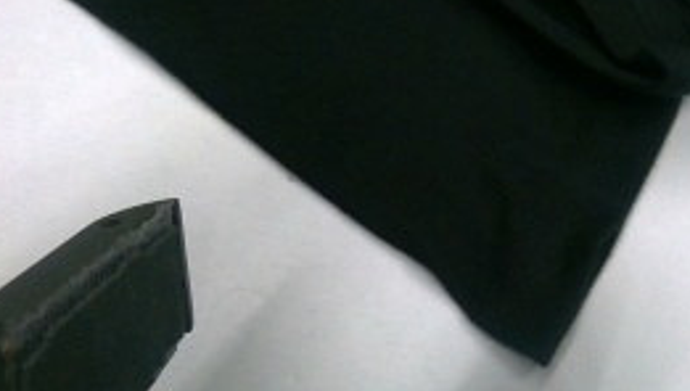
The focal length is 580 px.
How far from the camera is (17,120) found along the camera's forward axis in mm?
137

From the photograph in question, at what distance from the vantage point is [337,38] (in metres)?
0.156

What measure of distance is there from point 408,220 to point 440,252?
0.010 m

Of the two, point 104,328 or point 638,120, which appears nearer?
point 104,328

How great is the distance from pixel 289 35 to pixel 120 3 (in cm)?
4.3

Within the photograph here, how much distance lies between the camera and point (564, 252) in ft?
0.427

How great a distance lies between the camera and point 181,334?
8.9cm

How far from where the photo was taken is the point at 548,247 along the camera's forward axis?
13.0cm

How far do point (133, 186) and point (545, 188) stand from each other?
0.096m

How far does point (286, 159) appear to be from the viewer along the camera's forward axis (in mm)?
137

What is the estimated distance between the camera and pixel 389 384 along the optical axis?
11.6cm

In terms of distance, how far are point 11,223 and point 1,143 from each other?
20 mm

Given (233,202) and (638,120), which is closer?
(233,202)

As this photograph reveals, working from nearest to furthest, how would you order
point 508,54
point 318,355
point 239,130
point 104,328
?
point 104,328, point 318,355, point 239,130, point 508,54

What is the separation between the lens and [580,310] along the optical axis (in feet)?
0.414

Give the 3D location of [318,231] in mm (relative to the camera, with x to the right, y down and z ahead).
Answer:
(-5, 8, 131)

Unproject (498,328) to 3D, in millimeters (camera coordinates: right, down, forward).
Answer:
(33, 29, 120)

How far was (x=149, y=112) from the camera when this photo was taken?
5.58 inches

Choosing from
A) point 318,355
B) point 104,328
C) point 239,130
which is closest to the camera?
point 104,328

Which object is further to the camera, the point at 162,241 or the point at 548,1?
the point at 548,1

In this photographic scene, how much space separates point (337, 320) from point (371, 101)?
2.24 inches

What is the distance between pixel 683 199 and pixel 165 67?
0.457ft

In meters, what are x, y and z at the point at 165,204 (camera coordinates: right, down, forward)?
(-0.025, 0.001, 0.085)
